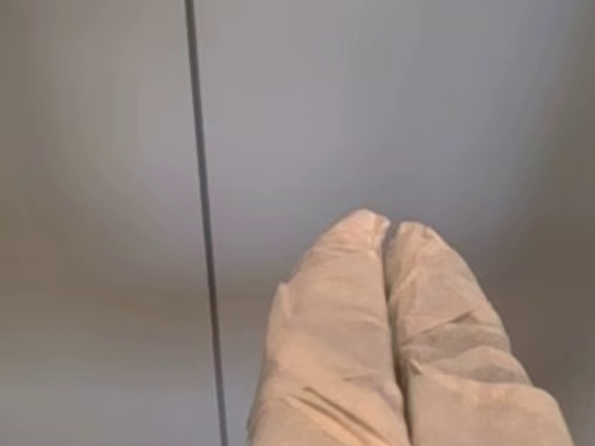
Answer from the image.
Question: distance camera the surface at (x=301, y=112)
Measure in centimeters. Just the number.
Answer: 56.4

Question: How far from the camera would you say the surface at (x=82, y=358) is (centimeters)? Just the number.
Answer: 68.1

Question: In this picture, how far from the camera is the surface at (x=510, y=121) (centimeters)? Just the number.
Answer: 57.7

